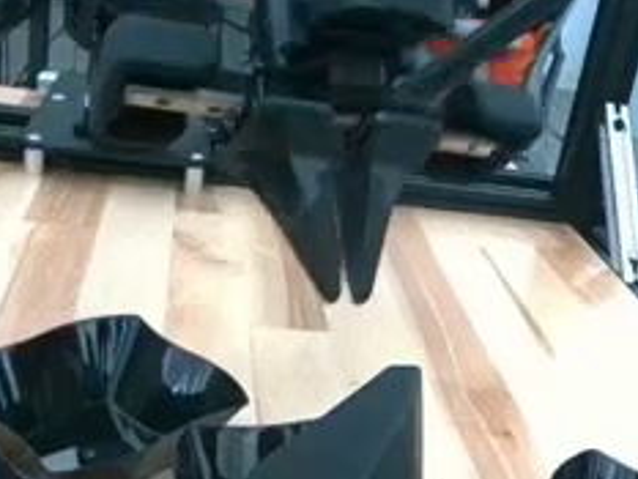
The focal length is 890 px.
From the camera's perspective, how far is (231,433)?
34.3 centimetres

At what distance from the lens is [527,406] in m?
0.450

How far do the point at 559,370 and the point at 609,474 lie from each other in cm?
14.4

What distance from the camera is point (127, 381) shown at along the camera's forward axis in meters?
0.403

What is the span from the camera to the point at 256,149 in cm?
37.3

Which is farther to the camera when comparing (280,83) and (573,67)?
(573,67)

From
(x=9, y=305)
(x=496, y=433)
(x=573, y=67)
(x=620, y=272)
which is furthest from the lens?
(x=573, y=67)

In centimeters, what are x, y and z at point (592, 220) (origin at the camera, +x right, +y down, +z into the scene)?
(22.8, -1.6, 71.5)

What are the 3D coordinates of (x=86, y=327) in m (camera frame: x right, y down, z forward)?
(-0.097, 0.038, 0.400)

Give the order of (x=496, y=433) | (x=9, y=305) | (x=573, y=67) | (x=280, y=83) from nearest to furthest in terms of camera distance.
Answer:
(x=280, y=83), (x=496, y=433), (x=9, y=305), (x=573, y=67)

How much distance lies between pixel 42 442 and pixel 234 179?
338 mm

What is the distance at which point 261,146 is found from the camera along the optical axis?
0.371 meters

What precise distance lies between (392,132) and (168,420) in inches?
6.15

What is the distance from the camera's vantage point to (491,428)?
16.78 inches

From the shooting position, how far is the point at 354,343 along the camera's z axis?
490 millimetres

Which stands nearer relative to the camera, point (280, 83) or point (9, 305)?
point (280, 83)

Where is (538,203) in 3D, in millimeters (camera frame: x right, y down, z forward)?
(184, -30, 724)

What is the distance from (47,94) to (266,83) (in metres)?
0.394

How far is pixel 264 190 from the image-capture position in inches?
14.85

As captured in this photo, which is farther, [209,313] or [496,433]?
[209,313]

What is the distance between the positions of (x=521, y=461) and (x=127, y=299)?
9.00 inches

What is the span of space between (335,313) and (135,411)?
0.499 feet

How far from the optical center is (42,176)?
2.135ft
